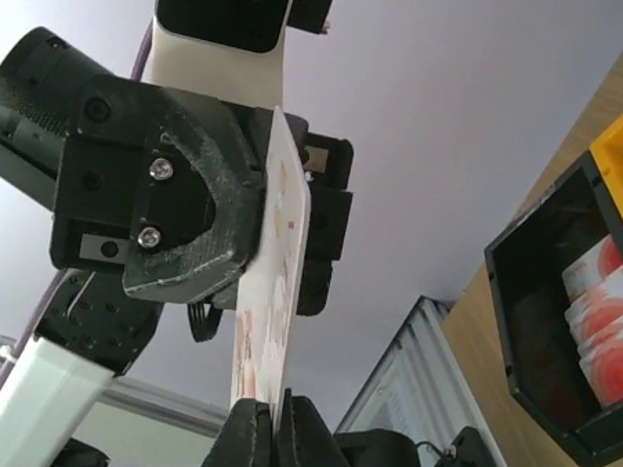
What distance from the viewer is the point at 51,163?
0.236 m

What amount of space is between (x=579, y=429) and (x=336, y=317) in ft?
1.293

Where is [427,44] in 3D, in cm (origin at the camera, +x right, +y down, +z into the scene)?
(12.0, -19.7, 57.5)

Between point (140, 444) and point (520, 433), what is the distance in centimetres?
52.1

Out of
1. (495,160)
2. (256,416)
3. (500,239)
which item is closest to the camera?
(256,416)

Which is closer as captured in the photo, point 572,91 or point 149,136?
point 149,136

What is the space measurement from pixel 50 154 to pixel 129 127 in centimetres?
9.2

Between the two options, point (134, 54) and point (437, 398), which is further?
point (437, 398)

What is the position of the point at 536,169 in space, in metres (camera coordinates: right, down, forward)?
(0.258, -0.074, 0.639)

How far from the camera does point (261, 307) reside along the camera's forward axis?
0.351 ft

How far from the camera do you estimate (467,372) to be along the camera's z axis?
574 millimetres

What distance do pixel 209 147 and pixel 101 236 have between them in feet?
0.231

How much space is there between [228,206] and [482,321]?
1.683 feet

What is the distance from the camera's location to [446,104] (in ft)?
1.979

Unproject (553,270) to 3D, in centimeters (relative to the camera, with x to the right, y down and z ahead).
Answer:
(21.0, 3.2, 48.6)

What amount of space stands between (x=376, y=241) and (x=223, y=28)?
51.6 centimetres

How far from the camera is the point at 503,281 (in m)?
0.469

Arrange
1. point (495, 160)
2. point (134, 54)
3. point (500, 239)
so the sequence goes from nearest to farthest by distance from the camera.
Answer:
point (500, 239) → point (134, 54) → point (495, 160)

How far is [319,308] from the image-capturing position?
7.82 inches

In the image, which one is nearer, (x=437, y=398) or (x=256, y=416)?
(x=256, y=416)

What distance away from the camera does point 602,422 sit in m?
0.348

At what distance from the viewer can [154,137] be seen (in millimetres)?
161

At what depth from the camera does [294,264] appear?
0.270 ft
